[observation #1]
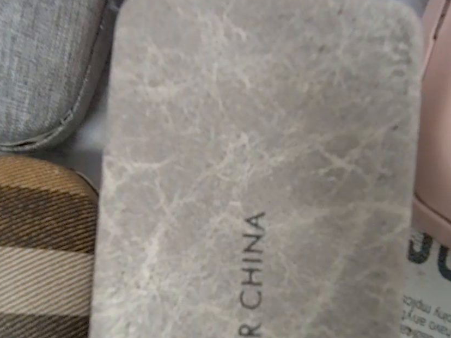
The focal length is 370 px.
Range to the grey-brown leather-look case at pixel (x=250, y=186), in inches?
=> 2.9
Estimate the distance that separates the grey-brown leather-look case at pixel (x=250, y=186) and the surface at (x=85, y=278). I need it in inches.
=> 2.3
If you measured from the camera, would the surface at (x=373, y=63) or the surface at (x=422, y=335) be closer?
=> surface at (x=373, y=63)
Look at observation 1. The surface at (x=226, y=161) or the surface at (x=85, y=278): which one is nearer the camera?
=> surface at (x=226, y=161)
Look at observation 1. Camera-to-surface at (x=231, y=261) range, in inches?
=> 2.9
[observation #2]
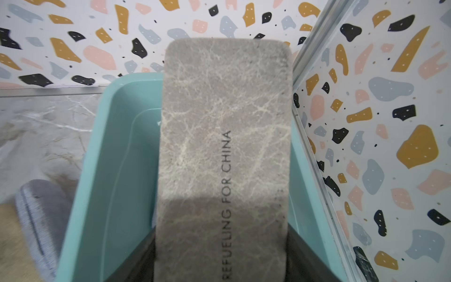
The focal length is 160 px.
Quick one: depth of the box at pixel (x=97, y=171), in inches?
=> 5.9
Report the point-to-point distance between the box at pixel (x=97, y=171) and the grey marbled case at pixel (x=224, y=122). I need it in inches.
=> 5.7
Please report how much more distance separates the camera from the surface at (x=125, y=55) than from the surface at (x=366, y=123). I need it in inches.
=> 2.2
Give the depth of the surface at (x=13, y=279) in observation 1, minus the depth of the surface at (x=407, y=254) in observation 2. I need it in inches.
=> -6.2
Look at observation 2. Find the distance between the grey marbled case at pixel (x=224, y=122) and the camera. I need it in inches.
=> 2.9
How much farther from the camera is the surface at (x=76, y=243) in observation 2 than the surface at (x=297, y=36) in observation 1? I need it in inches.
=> 1.8
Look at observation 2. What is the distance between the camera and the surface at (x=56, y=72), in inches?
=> 14.5
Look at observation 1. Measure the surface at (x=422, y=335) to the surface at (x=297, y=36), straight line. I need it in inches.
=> 3.7
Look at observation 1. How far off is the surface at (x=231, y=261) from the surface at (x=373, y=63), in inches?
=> 1.9
